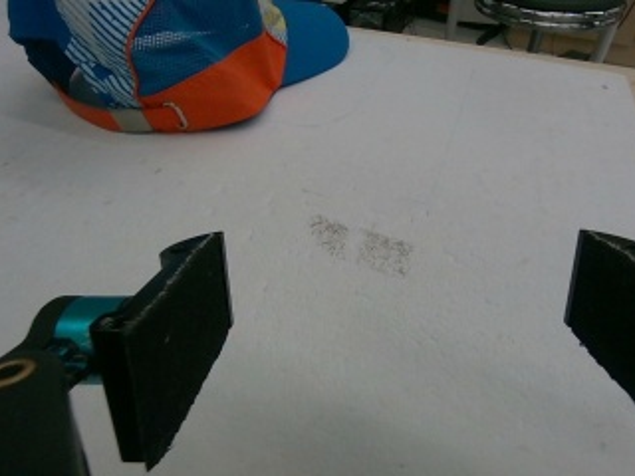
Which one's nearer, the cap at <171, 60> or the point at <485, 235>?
point at <485, 235>
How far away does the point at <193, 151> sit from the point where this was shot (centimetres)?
26.2
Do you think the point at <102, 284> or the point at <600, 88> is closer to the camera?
point at <102, 284>
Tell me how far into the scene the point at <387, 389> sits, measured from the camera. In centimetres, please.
14.6
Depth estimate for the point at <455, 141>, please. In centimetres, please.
26.7
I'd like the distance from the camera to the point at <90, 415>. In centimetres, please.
14.4
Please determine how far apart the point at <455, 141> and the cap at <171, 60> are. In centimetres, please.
17.4
